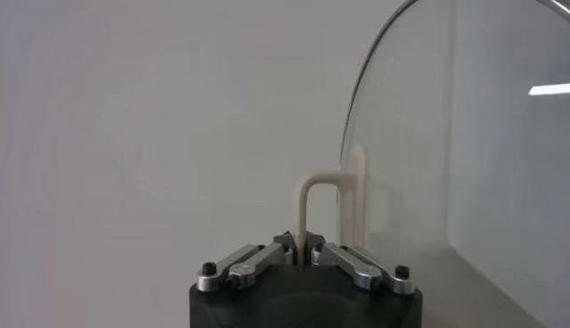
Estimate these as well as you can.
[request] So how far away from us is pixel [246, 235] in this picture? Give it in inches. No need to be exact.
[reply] approx. 24 in
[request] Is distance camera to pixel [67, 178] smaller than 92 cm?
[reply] yes
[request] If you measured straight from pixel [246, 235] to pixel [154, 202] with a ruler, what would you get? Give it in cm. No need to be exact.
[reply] approx. 21 cm
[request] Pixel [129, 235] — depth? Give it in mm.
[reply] approx. 637 mm
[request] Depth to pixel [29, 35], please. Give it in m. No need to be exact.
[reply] approx. 0.57 m
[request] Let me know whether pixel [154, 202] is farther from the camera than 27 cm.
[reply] yes
